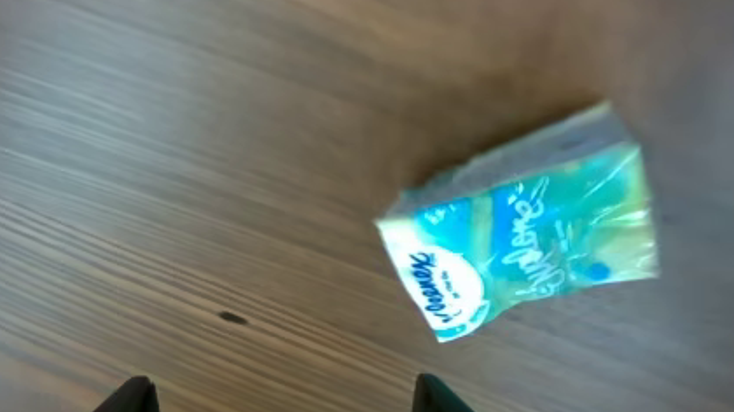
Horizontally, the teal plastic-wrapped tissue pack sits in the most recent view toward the right.
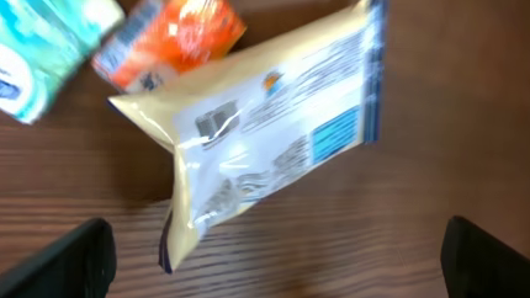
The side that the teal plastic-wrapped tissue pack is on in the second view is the left.
